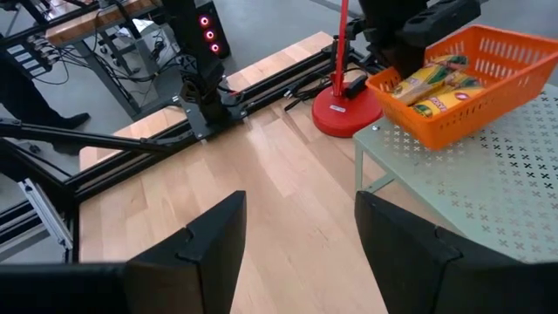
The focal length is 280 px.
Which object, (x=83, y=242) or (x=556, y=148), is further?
(x=83, y=242)

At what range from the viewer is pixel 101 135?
546 millimetres

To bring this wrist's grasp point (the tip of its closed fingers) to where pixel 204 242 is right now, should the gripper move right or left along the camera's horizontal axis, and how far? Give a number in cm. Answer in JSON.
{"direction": "left", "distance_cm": 2.8}

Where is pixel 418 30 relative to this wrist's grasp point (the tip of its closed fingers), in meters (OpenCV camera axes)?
(0.120, -0.134, 0.149)

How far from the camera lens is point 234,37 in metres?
2.739

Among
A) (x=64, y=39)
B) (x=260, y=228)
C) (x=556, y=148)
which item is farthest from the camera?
(x=64, y=39)

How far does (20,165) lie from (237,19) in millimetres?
2888

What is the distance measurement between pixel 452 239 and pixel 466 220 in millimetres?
241

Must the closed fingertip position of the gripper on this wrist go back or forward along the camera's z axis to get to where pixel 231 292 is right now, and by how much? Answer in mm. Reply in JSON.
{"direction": "back", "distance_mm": 25}

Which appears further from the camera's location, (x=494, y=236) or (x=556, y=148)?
(x=556, y=148)

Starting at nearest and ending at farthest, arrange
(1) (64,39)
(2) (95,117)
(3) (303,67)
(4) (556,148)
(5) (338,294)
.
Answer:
(4) (556,148)
(5) (338,294)
(3) (303,67)
(1) (64,39)
(2) (95,117)

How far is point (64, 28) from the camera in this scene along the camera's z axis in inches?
56.48

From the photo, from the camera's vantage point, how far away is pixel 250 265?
0.436 metres

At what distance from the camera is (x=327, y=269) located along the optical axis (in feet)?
1.337

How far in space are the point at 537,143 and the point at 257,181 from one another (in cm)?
39.9

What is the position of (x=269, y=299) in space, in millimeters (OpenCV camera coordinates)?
(-11, 204, 399)

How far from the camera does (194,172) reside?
0.589 m

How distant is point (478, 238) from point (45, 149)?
2.790 meters

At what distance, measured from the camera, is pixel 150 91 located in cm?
201.7

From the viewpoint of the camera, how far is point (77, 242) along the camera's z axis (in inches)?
21.24

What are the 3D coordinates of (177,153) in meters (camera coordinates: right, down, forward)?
(-0.226, -0.005, 0.638)

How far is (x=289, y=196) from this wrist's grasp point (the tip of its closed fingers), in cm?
39.6

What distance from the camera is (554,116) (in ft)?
1.024

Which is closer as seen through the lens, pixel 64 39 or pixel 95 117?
pixel 64 39

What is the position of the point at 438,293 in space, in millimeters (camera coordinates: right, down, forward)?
(35, 30, 61)

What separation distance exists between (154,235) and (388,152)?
1.382 ft
